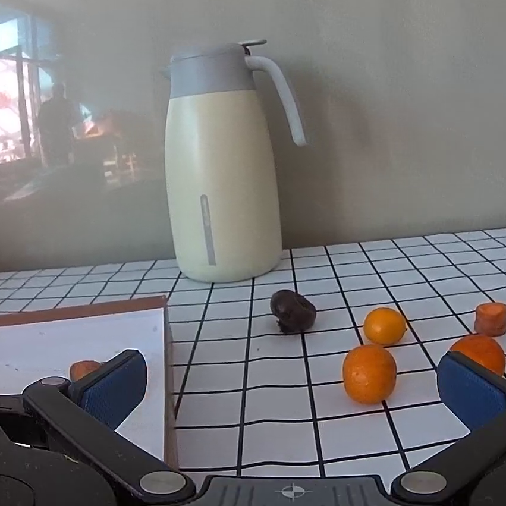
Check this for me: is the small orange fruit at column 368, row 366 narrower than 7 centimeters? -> Yes
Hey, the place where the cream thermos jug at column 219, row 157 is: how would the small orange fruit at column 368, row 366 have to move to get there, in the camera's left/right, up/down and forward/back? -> 12.8 centimeters left / 17.3 centimeters up / 20.3 centimeters forward
